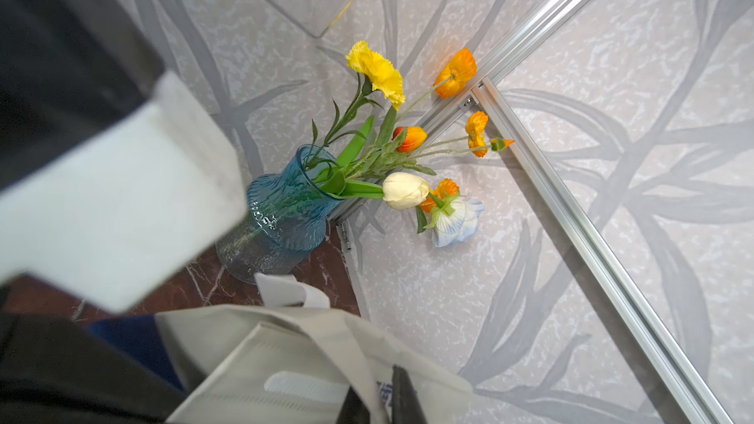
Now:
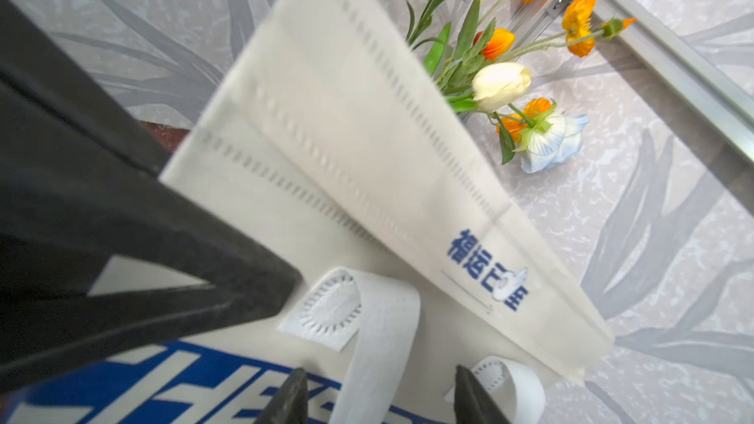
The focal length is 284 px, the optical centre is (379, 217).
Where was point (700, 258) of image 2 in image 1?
[557, 329]
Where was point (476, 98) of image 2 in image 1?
[385, 199]
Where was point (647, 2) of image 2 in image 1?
[528, 119]
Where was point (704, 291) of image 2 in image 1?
[559, 357]
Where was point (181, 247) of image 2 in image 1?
moved
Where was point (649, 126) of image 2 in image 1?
[527, 217]
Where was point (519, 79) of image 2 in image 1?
[418, 192]
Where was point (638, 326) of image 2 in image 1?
[515, 383]
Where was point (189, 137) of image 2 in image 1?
moved
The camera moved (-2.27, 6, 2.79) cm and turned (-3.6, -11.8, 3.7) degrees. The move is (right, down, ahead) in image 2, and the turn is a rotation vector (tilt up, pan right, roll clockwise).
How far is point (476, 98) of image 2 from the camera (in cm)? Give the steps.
Same point in image 1: (385, 199)
Lens distortion: small, but non-square pixels can throw off triangulation
Depth by eye ≈ 24.8 cm
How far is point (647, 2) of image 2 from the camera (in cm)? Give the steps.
Same point in image 1: (528, 119)
Lens distortion: small, but non-square pixels can throw off triangulation
Depth by eye ≈ 34.5 cm
